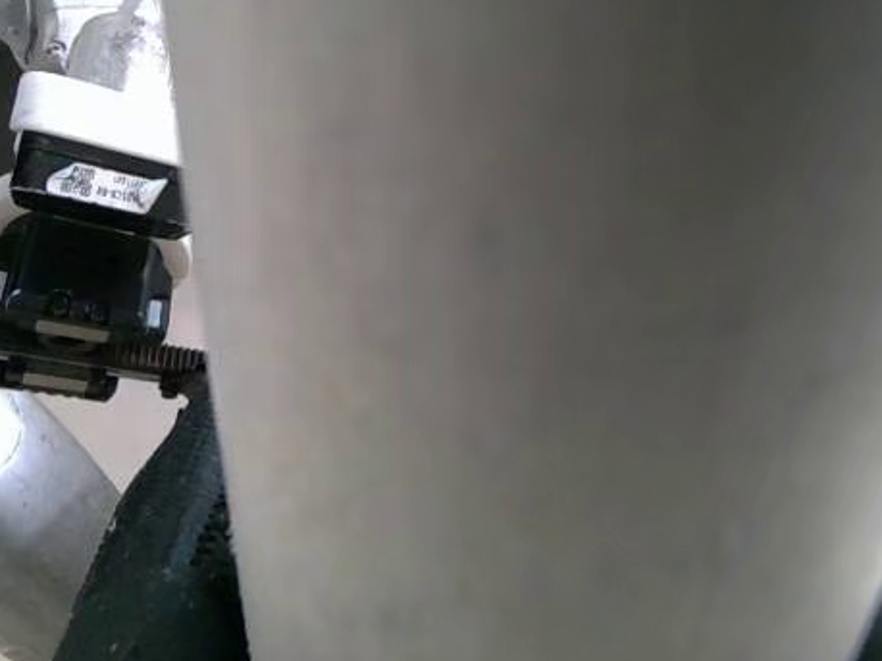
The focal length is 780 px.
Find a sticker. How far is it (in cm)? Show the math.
Position in the image: (81, 184)
Endpoints: (49, 177), (157, 198)
Span in pixels = sqrt((157 - 49)^2 + (198 - 177)^2) = 110 px
Actual span: about 2.6 cm
Distance from the camera = focal length * actual span / span in pixels = 780 * 2.6 / 110 = 18.4 cm
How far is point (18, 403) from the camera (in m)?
0.312
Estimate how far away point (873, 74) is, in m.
0.043
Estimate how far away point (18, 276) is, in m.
0.209
